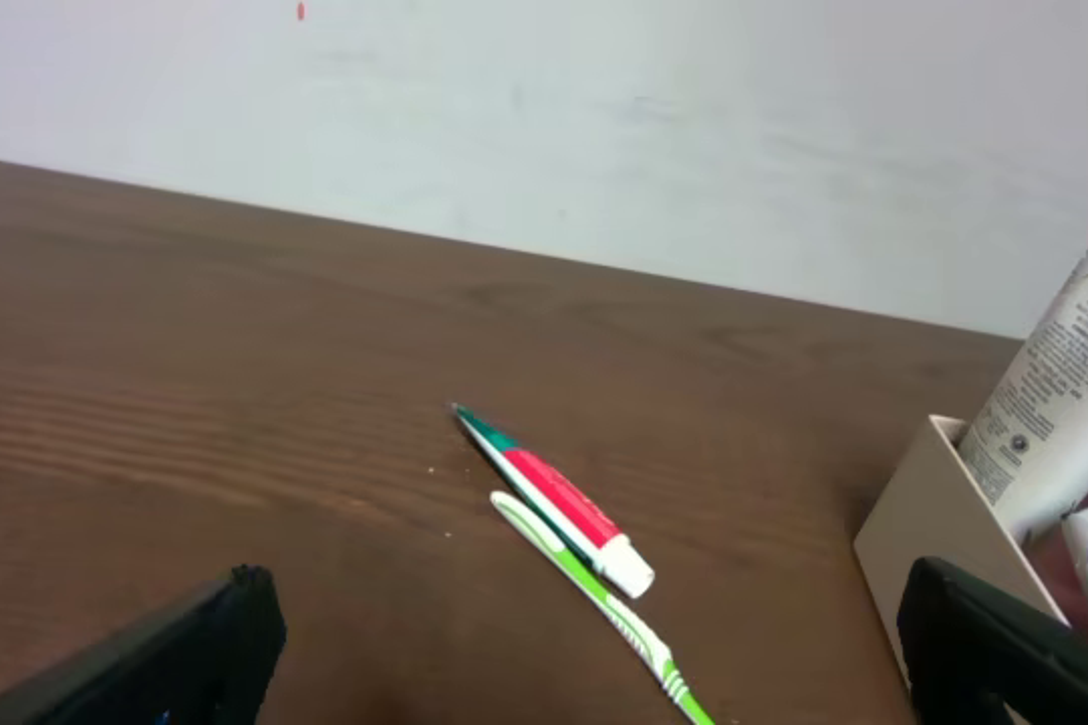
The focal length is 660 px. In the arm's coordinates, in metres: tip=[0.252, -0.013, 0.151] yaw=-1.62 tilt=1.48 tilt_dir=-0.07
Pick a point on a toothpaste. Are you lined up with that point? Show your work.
Toothpaste: at (559, 502)
Where the gripper would land, going straight down: below the picture
Gap right in the picture ~ 0.023 m
Gap up in the picture ~ 0.175 m
Picture right, in the arm's axes = (cos(yaw), sin(yaw)) = (cos(-1.62), sin(-1.62)) = (-0.049, -0.999)
Picture up, in the arm's axes = (-sin(yaw), cos(yaw)) = (0.999, -0.049)
Move = gap right * picture right + gap up * picture up = 0.023 * (-0.049, -0.999) + 0.175 * (0.999, -0.049) = (0.174, -0.032) m
Target = tip + move = (0.252, -0.013) + (0.174, -0.032) = (0.426, -0.045) m
Length of the move = sqrt(0.174**2 + (-0.032)**2) = 0.177 m
Lined up (within 0.02 m)? 0.177 >= 0.02, so no
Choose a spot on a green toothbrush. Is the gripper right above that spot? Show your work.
Green toothbrush: at (653, 651)
Where the gripper would land, going straight down: below the picture
Gap right in the picture ~ 0.068 m
Gap up in the picture ~ 0.106 m
Picture right, in the arm's axes = (cos(yaw), sin(yaw)) = (cos(-1.62), sin(-1.62)) = (-0.049, -0.999)
Picture up, in the arm's axes = (-sin(yaw), cos(yaw)) = (0.999, -0.049)
Move = gap right * picture right + gap up * picture up = 0.068 * (-0.049, -0.999) + 0.106 * (0.999, -0.049) = (0.103, -0.073) m
Target = tip + move = (0.252, -0.013) + (0.103, -0.073) = (0.355, -0.086) m
Length of the move = sqrt(0.103**2 + (-0.073)**2) = 0.126 m
Lined up (within 0.02 m)? 0.126 >= 0.02, so no
